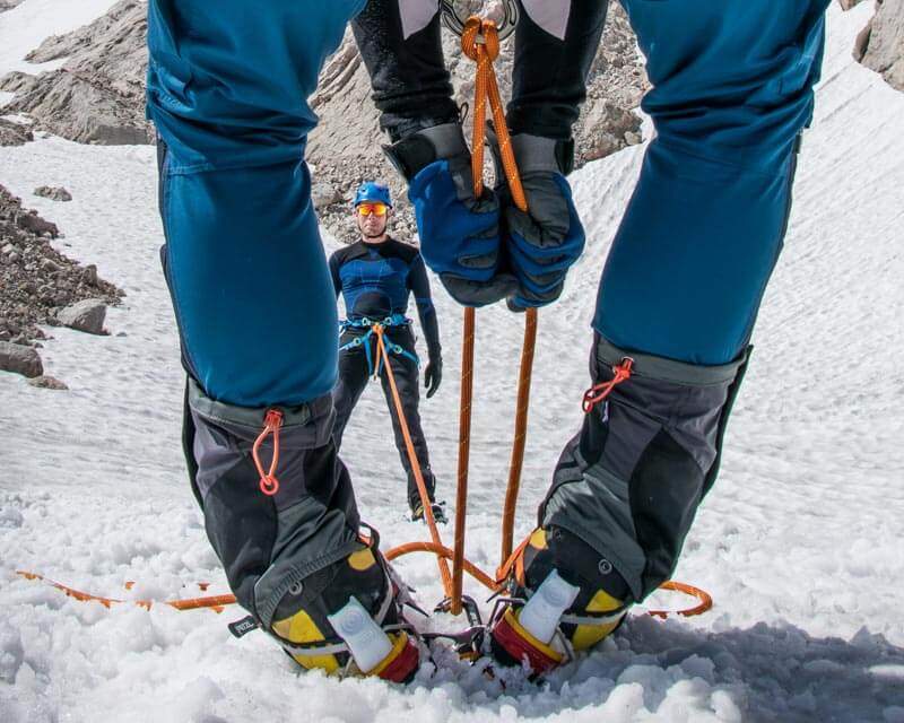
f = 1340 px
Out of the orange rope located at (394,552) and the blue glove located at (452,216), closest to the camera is the blue glove.
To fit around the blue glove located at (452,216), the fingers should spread 0.3 ft.
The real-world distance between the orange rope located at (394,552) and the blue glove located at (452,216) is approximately 1.9 ft.
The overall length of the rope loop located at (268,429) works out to 0.3 ft.
